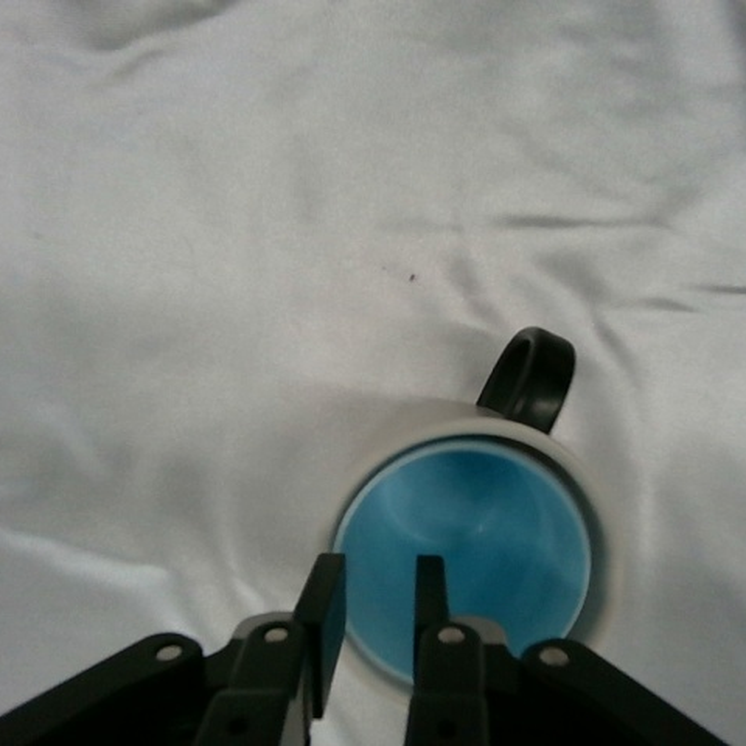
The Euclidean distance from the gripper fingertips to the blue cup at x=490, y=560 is 6.7 centimetres.
